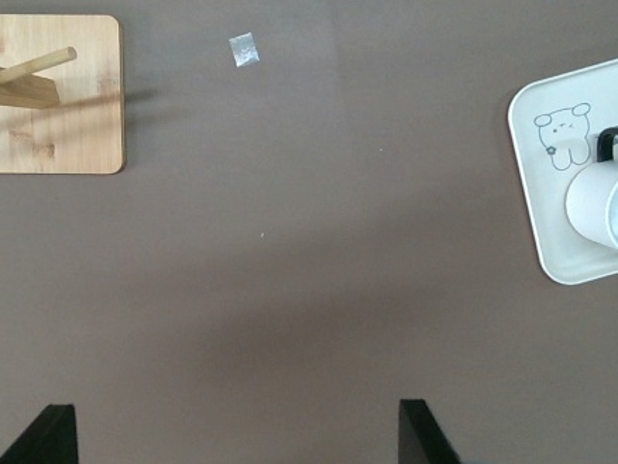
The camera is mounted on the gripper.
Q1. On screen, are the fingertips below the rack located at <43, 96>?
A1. yes

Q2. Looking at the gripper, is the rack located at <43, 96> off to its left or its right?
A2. left

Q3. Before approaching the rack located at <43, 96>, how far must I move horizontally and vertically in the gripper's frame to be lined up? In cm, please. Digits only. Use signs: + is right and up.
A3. [-21.1, 13.6]

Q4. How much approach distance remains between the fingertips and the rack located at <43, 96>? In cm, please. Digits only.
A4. 36.6

